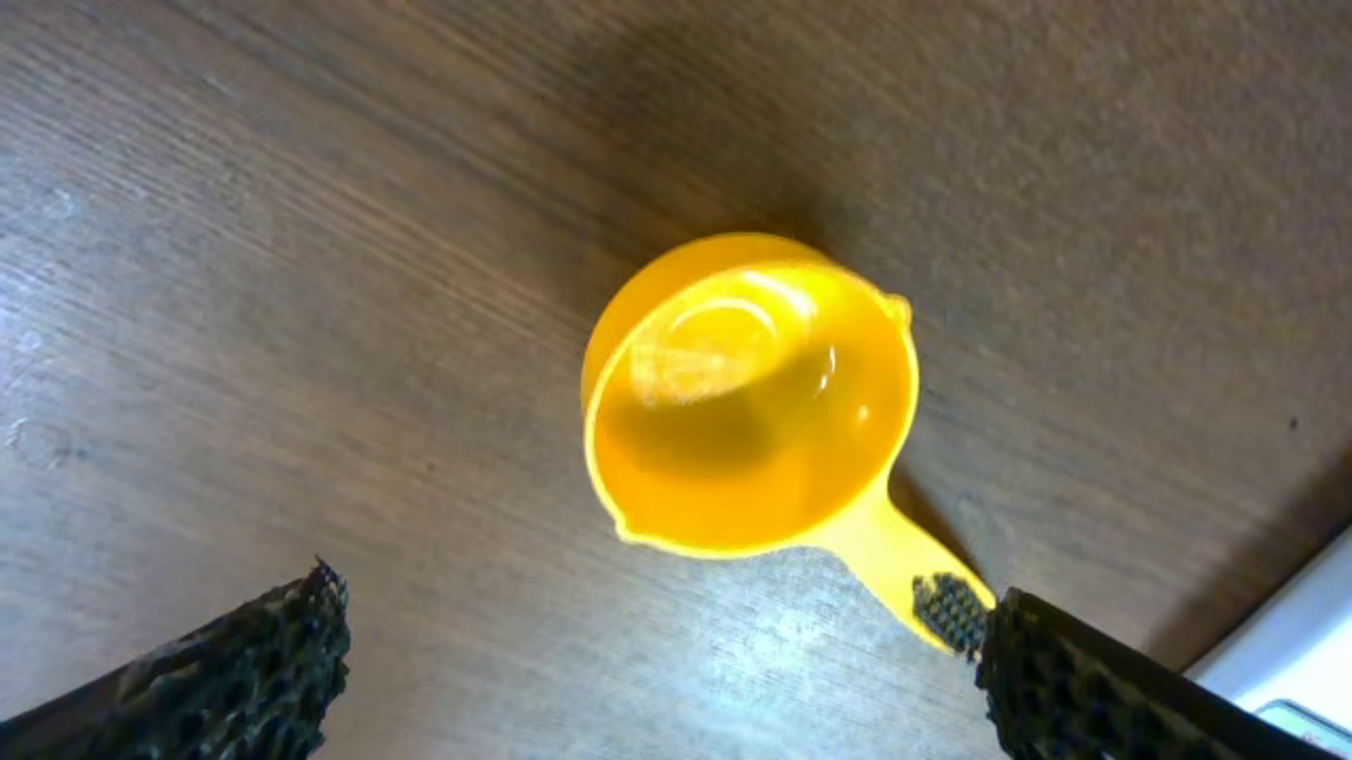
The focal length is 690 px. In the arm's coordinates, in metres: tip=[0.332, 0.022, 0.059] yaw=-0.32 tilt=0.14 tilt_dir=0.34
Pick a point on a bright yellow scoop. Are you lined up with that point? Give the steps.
Bright yellow scoop: pixel (753, 372)
Spot straight below the gripper: (644, 445)
Offset right in the picture ≈ 0.025 m
Offset up in the picture ≈ 0.013 m
Picture right, in the arm's axes = (cos(yaw), sin(yaw)) = (cos(-0.32), sin(-0.32)) = (0.949, -0.315)
Picture up, in the arm's axes = (-sin(yaw), cos(yaw)) = (0.315, 0.949)
Move = offset right · picture right + offset up · picture up = 0.025 · (0.949, -0.315) + 0.013 · (0.315, 0.949) = (0.028, 0.004) m
Target = tip + move = (0.332, 0.022) + (0.028, 0.004) = (0.360, 0.026) m
Length of the move = √(0.028² + 0.004²) = 0.028 m
Lined up (within 0.02 m)? 0.028 ≥ 0.02, so no
